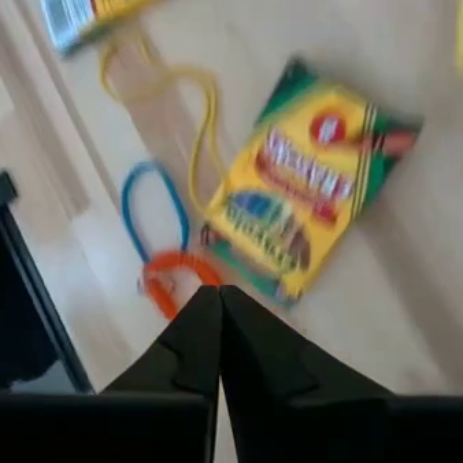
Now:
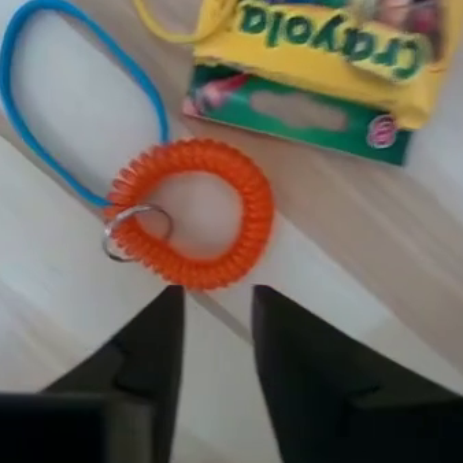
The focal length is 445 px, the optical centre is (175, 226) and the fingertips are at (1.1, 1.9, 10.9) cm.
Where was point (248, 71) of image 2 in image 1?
[225, 236]
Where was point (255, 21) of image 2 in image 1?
[231, 215]
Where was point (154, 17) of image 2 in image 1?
[195, 191]
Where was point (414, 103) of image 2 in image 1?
[291, 285]
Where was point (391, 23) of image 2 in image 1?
[284, 244]
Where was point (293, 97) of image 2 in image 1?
[245, 256]
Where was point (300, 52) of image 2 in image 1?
[246, 239]
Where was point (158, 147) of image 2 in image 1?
[177, 251]
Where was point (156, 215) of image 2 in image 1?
[168, 280]
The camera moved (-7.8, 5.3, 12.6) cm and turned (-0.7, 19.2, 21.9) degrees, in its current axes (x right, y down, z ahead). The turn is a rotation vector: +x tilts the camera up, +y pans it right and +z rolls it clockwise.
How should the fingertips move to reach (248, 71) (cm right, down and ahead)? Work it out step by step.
Match in image 1: (225, 236)
Lens distortion: small
Corrected for the turn = (225, 236) rotated by (0.7, -19.2, -21.9) degrees = (77, 240)
Disparity in x = 77 - 248 = -171 px
Pixels from centre = 77 - 175 = -98 px
Depth = (focal length * move right - pixels from centre * move ahead) / disparity = (445 * (-7.8) - (-98) * 12.6) / (-171) = (-3471 - (-1234.8)) / (-171) = -2236.2 / (-171) = 13.1 cm
Right of the camera = (x - centre x) * depth / focal length = (248 - 175) * 13.1 / 445 = 2.1 cm
Down from the camera = (y - centre y) * depth / focal length = (71 - 226) * 13.1 / 445 = -4.6 cm
Offset = (right, down, depth) - fingertips = (2.1, -4.6, 13.1) - (1.1, 1.9, 10.9) = (1.0, -6.5, 2.2) cm
Between the fingers? no
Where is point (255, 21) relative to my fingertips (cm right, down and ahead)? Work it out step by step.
Match in image 1: (231, 215)
Lens distortion: small
Corrected for the turn = (231, 215) rotated by (0.7, -19.2, -21.9) degrees = (74, 218)
Disparity in y = 218 - 21 = 197 px
Pixels from centre = 218 - 226 = -8 px
Depth = (focal length * move down - pixels from centre * move ahead) / disparity = (445 * 5.3 - (-8) * 12.6) / 197 = (2358.5 - (-100.8)) / 197 = 2459.3 / 197 = 12.5 cm
Right of the camera = (x - centre x) * depth / focal length = (255 - 175) * 12.5 / 445 = 2.2 cm
Down from the camera = (y - centre y) * depth / focal length = (21 - 226) * 12.5 / 445 = -5.8 cm
Offset = (right, down, depth) - fingertips = (2.2, -5.8, 12.5) - (1.1, 1.9, 10.9) = (1.1, -7.7, 1.6) cm
Between the fingers? no
